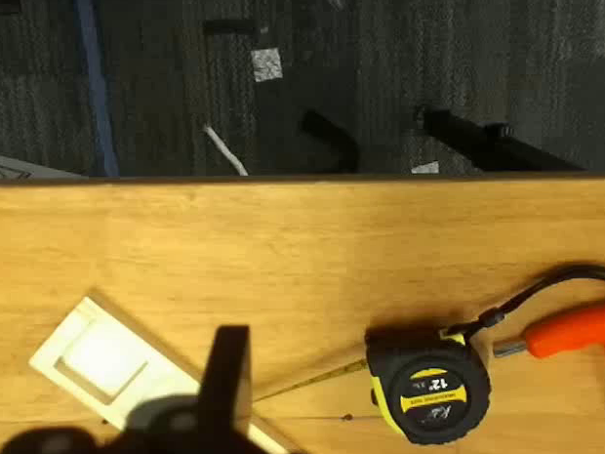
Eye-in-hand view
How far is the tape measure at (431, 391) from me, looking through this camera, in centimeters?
38.7
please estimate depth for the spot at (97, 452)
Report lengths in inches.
4.3
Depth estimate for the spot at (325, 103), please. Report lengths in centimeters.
129.0
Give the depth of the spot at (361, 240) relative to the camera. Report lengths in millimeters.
394
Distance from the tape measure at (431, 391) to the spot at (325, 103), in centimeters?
95.6
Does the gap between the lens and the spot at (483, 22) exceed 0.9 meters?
yes
